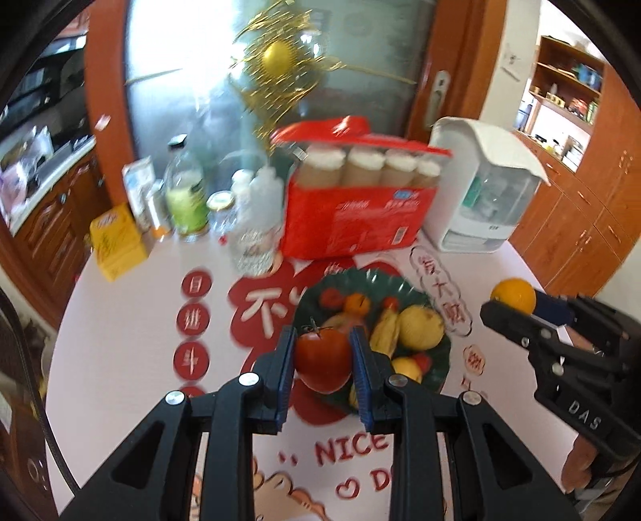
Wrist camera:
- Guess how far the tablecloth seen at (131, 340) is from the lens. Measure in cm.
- about 28.5 centimetres
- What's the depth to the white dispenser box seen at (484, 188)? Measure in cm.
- about 40.1 centimetres
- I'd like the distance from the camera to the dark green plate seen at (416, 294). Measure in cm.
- about 38.7 centimetres
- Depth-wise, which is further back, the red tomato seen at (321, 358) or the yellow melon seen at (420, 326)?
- the yellow melon
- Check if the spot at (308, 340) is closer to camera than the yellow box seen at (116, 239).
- yes
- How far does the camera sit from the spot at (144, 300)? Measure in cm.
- about 33.4 centimetres
